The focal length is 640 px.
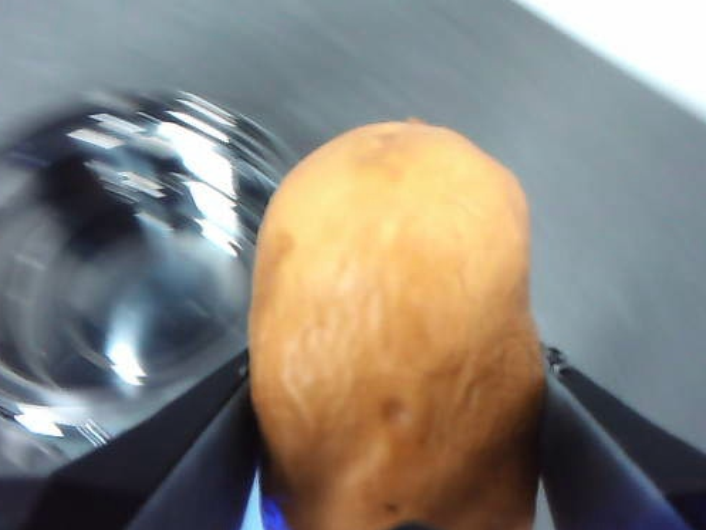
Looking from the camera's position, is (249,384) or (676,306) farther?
(676,306)

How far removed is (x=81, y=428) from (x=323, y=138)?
1.159ft

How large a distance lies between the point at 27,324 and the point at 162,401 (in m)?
0.15

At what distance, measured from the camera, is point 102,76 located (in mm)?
638

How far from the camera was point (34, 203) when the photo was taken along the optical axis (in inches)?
18.17

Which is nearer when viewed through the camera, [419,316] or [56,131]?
[419,316]

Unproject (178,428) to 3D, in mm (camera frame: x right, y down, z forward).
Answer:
(-25, 23, 95)

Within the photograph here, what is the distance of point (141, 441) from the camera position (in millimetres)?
92

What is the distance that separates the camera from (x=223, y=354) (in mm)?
464

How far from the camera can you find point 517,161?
629 mm

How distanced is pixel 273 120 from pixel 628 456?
0.58 m

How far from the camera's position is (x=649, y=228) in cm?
60.5

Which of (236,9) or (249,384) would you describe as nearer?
(249,384)

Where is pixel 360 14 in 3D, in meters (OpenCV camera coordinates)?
(0.008, -0.278, 0.701)

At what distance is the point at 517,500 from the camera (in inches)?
4.20

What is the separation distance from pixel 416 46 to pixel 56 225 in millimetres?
407

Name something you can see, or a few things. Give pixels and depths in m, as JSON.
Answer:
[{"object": "orange-brown potato", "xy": [389, 326], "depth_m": 0.092}]

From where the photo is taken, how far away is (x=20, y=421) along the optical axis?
373 millimetres
